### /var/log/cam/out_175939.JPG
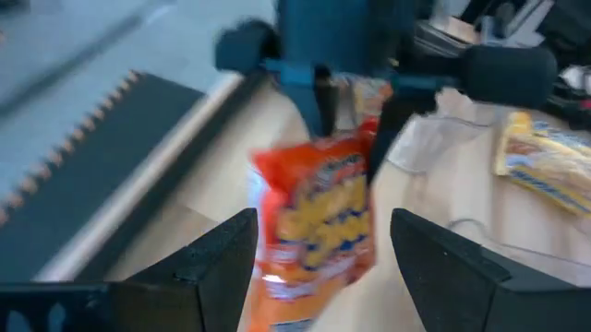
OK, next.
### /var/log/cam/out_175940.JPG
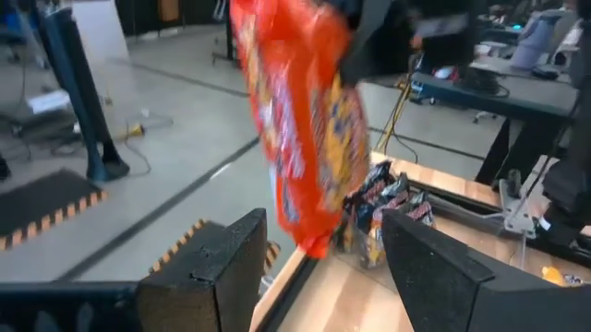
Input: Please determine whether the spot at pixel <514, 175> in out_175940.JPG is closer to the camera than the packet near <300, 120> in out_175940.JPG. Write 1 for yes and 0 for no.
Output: 0
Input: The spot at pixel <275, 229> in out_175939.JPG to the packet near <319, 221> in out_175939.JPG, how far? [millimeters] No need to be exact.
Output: approximately 26 millimetres
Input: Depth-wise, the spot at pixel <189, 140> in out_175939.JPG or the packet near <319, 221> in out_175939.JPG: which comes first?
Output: the packet near <319, 221> in out_175939.JPG
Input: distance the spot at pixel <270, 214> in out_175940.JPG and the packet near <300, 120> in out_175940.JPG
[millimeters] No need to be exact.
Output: approximately 1690 millimetres
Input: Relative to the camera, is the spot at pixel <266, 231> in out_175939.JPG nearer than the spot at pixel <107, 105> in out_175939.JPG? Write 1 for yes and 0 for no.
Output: 1
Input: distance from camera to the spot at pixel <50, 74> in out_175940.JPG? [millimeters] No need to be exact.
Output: approximately 3237 millimetres
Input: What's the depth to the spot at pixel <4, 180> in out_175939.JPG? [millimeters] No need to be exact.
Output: approximately 1083 millimetres
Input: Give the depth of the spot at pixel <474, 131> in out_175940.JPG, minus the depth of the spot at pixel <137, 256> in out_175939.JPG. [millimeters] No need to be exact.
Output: 2697 millimetres
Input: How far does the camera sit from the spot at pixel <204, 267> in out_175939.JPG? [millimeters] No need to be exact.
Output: approximately 64 millimetres
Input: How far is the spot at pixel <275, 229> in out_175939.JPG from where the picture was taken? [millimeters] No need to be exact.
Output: approximately 152 millimetres
